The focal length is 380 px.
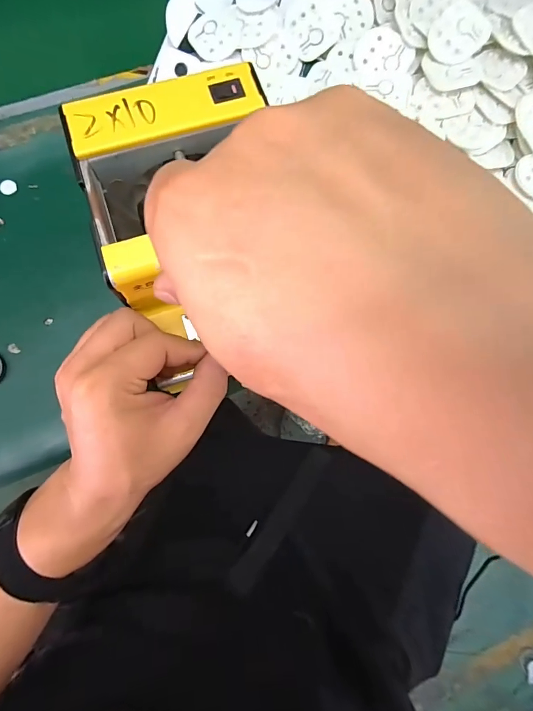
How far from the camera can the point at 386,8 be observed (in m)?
0.39

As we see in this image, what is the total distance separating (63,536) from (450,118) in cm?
47.9

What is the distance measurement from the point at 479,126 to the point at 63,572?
513 millimetres

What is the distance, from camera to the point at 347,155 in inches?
3.23

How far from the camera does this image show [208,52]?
0.37 meters

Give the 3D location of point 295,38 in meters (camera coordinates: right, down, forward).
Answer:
(0.028, -0.338, 0.375)

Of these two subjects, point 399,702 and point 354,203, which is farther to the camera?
point 399,702

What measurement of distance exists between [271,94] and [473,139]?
207mm

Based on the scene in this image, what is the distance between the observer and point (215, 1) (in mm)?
365

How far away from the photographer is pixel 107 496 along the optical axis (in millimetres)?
238

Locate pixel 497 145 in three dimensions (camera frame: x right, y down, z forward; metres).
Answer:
(0.227, -0.213, 0.378)

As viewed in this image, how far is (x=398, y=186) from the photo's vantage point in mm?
81

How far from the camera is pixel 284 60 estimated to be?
38.0 centimetres

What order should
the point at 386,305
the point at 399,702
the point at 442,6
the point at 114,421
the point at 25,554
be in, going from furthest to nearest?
the point at 399,702, the point at 442,6, the point at 25,554, the point at 114,421, the point at 386,305

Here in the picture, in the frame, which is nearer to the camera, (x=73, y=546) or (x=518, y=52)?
(x=73, y=546)

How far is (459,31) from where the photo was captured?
0.36 metres

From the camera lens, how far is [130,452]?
22.3 cm

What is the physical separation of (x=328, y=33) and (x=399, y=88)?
101mm

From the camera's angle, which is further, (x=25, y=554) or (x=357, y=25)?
(x=357, y=25)

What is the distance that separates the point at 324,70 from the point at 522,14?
0.19 m

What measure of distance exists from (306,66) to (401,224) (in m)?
0.42

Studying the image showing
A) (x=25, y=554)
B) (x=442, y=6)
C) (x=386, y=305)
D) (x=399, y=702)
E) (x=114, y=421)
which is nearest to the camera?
(x=386, y=305)

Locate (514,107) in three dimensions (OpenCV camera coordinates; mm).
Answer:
(239, -245, 367)
